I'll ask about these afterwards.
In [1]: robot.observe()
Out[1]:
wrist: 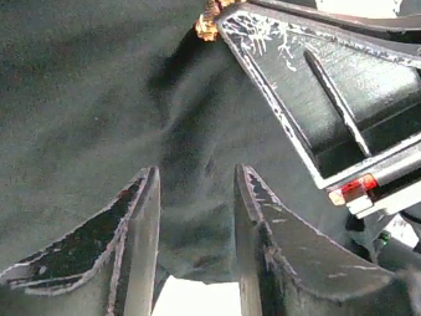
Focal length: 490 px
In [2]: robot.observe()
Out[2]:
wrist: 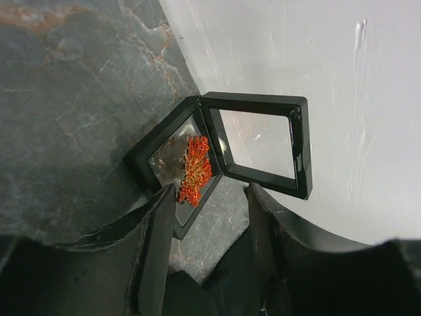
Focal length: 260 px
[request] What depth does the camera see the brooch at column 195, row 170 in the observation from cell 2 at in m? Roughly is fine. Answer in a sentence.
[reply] It's about 0.17 meters away.
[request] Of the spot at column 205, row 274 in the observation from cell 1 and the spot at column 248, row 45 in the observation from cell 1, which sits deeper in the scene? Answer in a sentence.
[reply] The spot at column 205, row 274 in the observation from cell 1 lies farther out.
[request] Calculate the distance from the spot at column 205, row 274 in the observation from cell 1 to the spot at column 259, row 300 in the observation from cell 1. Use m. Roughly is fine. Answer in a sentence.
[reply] My estimate is 0.22 meters.
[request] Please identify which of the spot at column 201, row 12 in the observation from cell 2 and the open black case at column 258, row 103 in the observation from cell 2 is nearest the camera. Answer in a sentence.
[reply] The open black case at column 258, row 103 in the observation from cell 2 is closest.
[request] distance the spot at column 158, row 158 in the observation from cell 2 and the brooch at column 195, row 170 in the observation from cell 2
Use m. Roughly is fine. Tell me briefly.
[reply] Looks like 0.03 meters.
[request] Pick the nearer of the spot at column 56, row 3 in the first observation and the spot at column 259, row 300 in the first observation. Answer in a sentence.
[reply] The spot at column 259, row 300 in the first observation is nearer.
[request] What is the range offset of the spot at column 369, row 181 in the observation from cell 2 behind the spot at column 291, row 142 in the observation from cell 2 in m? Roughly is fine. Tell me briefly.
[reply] Roughly 0.09 meters.
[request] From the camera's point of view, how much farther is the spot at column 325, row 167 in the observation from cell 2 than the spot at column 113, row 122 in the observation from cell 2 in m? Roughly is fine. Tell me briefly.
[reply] 0.12 meters behind.
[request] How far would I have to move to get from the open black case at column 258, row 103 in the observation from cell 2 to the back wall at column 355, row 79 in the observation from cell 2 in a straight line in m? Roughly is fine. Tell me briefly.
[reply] Around 0.08 meters.
